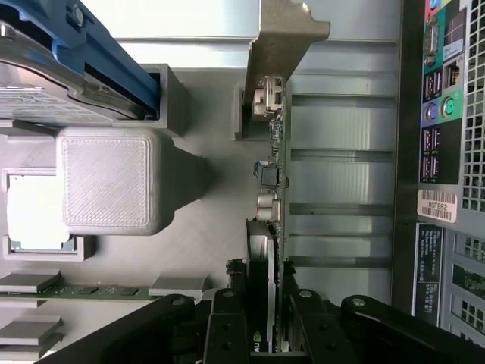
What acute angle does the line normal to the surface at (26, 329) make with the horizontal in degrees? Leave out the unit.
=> 2
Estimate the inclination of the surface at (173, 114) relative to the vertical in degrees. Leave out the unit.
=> 6
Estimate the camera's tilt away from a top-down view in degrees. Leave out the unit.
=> 2
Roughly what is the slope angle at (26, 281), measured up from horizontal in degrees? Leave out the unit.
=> 86
